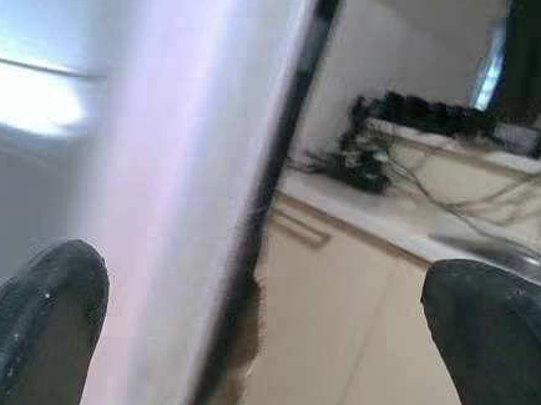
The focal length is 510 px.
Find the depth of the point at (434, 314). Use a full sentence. The camera's distance to the point at (434, 314) comes out to 10.1 cm.
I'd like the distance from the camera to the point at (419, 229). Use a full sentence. The camera depth at the point at (419, 229) is 94.2 cm.
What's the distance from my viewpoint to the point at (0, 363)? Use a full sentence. The point at (0, 363) lies at roughly 5.9 cm from the camera.
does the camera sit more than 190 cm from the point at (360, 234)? no
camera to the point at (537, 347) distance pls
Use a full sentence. The point at (537, 347) sits 7.0 cm from the camera.
